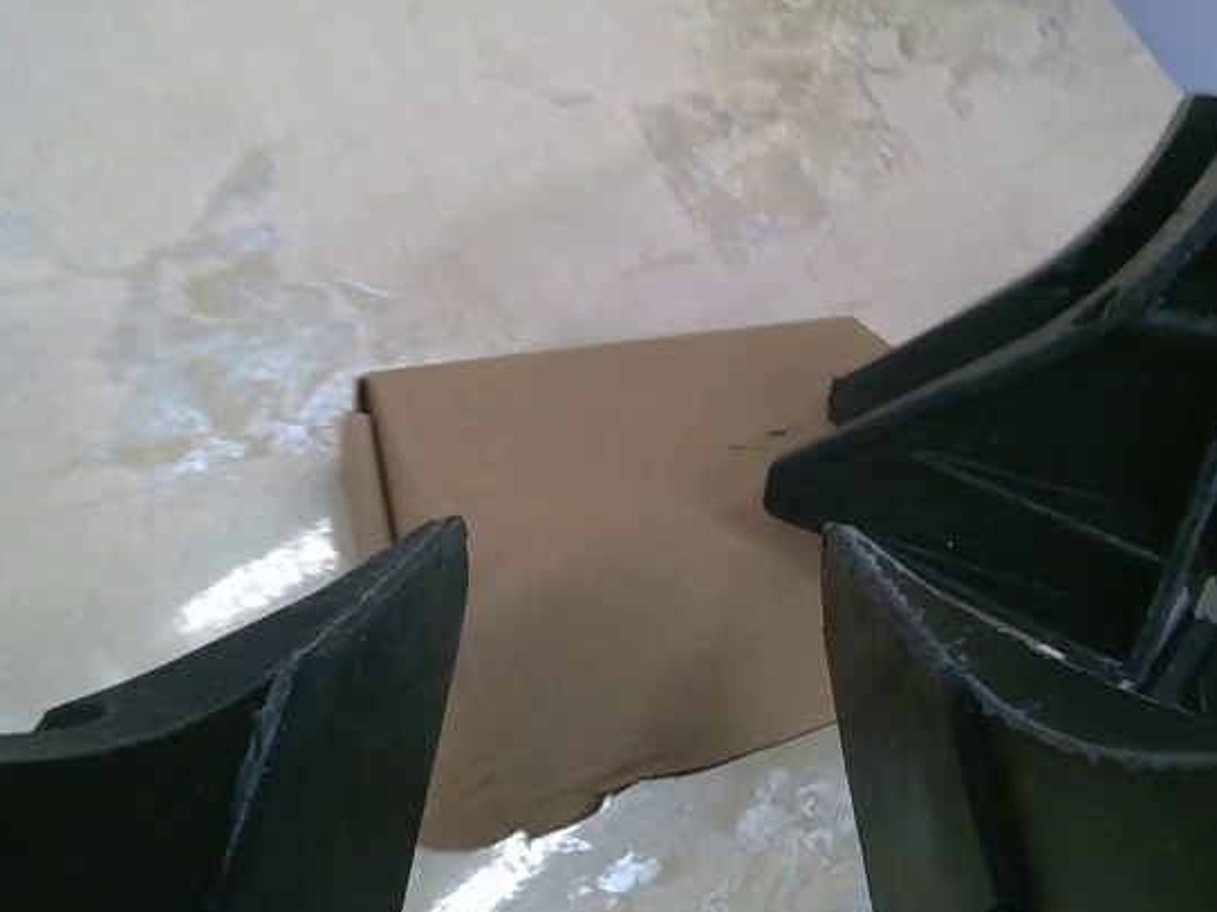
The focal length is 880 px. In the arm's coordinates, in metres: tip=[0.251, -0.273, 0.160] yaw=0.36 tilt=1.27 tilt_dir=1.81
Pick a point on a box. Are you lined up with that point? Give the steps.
Box: pixel (642, 641)
Where the gripper would land if lowered straight down: (563, 591)
Error right in the image ≈ 0.016 m
Error up in the image ≈ -0.010 m
Image right, in the arm's axes = (cos(yaw), sin(yaw)) = (cos(0.36), sin(0.36)) = (0.936, 0.352)
Image up, in the arm's axes = (-sin(yaw), cos(yaw)) = (-0.352, 0.936)
Move = error right × image right + error up × image up = 0.016 × (0.936, 0.352) + (-0.010) × (-0.352, 0.936) = (0.018, -0.004) m
Target = tip + move = (0.251, -0.273) + (0.018, -0.004) = (0.269, -0.277) m
Length of the move = √(0.018² + (-0.004)²) = 0.018 m
Lined up (within 0.02 m)? 0.018 < 0.02, so yes
